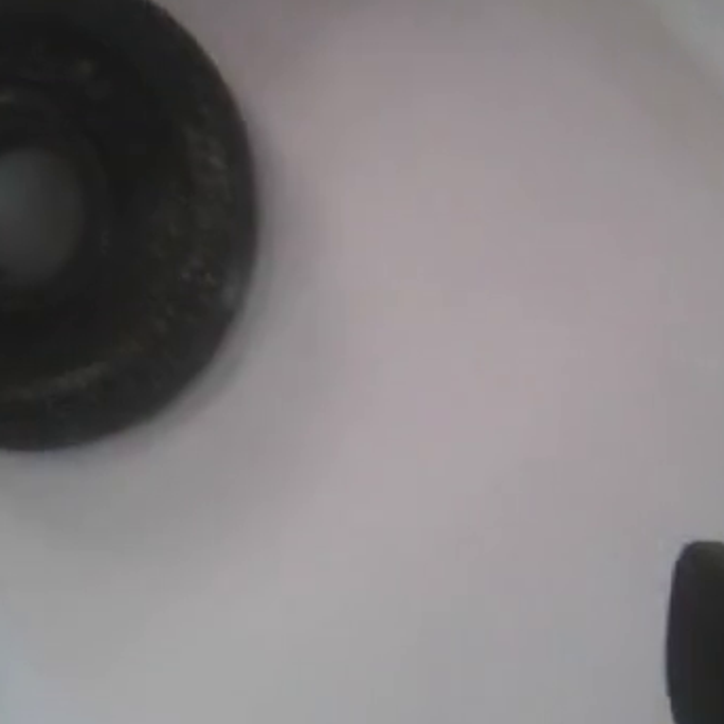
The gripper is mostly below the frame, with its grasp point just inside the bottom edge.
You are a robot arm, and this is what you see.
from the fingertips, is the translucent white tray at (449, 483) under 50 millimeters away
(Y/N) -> N
